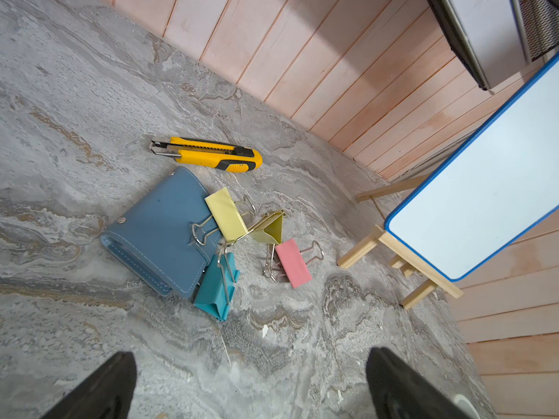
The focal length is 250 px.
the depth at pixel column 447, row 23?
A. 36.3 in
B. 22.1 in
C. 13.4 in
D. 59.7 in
C.

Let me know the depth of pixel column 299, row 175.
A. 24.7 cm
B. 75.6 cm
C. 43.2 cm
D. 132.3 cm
C.

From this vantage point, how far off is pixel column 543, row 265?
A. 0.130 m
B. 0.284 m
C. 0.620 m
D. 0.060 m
C.

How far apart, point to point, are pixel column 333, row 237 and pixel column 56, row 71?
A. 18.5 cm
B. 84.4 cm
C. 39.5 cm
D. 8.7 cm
C.

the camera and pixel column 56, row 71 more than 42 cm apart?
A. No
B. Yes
A.

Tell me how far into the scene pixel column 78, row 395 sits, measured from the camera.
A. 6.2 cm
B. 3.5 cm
A.

